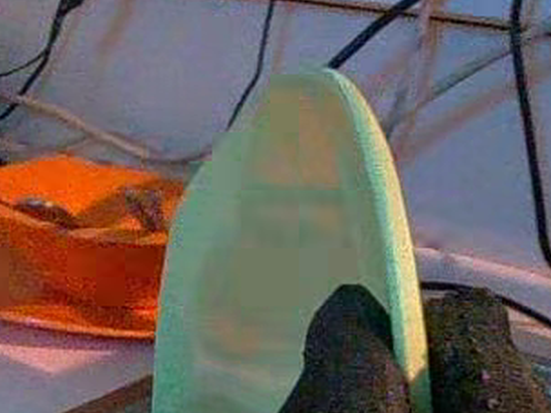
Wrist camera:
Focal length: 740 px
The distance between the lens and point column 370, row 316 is 3.3 in.
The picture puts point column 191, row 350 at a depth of 8.8 in.
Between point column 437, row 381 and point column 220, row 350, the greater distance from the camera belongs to point column 220, row 350.
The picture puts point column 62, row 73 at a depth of 27.2 in.
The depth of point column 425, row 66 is 19.6 in.
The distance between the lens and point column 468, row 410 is 2.6 in.
